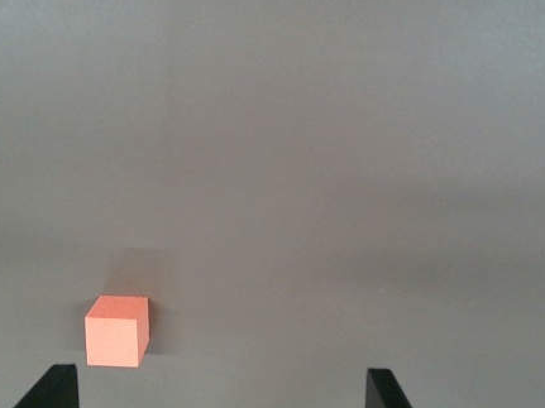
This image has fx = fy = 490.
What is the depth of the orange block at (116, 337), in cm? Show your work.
True span ≈ 8.3 cm
Edge pixels: (116, 296), (116, 365)
Apparent span = 365 - 296 = 69 px
Depth = focal length · true span / apparent span = 490 · 8.3 / 69 = 58.9 cm
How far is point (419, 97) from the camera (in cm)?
55.0
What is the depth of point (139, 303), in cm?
60.1
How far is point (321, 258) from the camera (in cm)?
59.9
